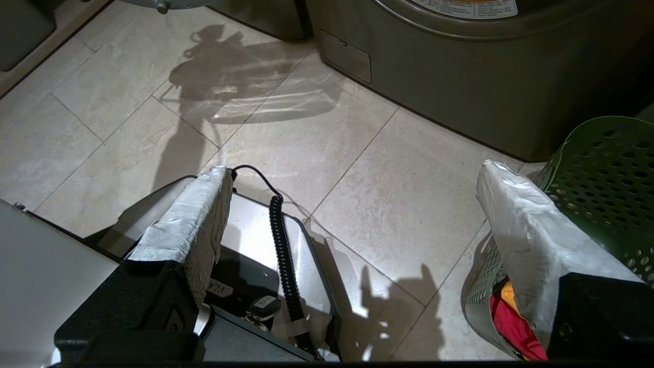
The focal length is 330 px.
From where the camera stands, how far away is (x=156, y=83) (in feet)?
3.573

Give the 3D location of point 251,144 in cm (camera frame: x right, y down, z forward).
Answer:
(-21.8, -11.8, 94.2)

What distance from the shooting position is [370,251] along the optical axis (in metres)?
0.784

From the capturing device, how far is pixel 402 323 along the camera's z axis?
719mm

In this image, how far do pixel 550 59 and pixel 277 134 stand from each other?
65.9cm

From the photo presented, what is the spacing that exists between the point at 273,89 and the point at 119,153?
51.6cm

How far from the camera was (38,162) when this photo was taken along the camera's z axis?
1.049 m

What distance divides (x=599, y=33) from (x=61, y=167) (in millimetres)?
1352

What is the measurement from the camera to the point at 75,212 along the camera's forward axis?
0.954 metres

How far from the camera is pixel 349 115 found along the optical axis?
92.5 centimetres

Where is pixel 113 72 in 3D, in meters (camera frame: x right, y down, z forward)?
(-0.753, -0.398, 1.141)

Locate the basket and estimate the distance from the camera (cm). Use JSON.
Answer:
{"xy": [602, 179], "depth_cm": 58.7}

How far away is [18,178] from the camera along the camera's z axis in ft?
3.404

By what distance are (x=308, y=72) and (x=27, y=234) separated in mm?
825

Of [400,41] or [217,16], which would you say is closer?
[400,41]

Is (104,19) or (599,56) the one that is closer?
(599,56)

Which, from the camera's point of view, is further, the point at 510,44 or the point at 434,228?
the point at 434,228

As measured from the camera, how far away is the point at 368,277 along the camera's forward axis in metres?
0.764
